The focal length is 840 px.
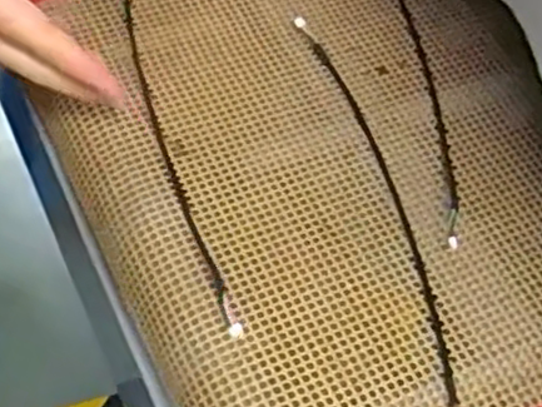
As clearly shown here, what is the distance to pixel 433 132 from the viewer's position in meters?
0.516

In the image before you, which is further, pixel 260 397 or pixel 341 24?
pixel 341 24

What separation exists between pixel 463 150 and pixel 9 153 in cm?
73.3

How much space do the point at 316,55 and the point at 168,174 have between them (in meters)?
0.131

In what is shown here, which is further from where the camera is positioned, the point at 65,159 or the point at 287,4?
the point at 287,4

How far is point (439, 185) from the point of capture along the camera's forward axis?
1.623ft

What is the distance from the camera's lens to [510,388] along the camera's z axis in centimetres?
42.7

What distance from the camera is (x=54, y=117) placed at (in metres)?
0.492

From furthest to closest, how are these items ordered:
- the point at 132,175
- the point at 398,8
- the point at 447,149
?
the point at 398,8 → the point at 447,149 → the point at 132,175

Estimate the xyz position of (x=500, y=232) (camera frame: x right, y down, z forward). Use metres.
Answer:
(0.128, 0.017, 0.482)

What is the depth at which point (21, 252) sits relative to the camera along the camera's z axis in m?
1.128

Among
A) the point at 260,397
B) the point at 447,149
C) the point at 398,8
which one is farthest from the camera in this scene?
the point at 398,8

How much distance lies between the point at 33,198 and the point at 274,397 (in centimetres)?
78.8

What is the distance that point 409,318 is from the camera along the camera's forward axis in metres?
0.442

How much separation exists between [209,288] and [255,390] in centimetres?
5.9

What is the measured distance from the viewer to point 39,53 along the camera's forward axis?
0.413 metres

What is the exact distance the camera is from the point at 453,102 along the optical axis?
0.537 meters

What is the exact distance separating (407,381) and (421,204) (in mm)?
109

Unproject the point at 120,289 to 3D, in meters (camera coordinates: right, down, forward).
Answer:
(-0.083, 0.047, 0.456)

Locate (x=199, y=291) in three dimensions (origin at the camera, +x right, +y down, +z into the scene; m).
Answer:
(-0.037, 0.045, 0.431)

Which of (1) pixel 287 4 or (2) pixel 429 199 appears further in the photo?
(1) pixel 287 4

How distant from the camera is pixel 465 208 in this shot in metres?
0.488

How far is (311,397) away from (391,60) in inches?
9.16
